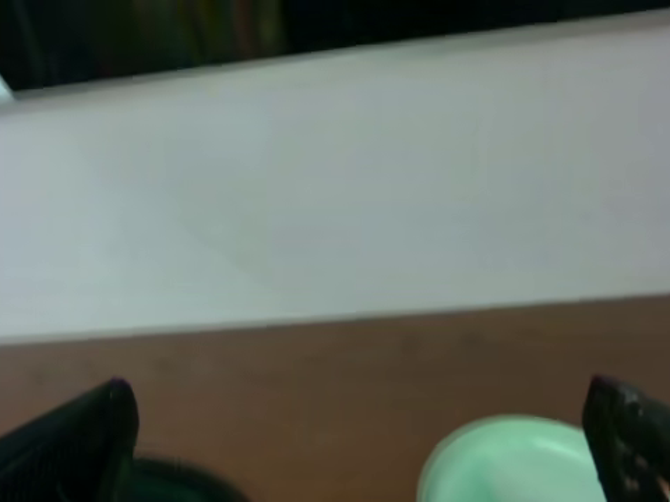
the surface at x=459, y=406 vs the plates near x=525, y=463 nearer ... plates near x=525, y=463
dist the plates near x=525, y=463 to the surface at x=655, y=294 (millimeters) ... 407
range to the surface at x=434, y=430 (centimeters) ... 45.5
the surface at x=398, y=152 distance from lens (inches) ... 23.7
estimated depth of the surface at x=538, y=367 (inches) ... 20.6
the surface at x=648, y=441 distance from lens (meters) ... 0.073
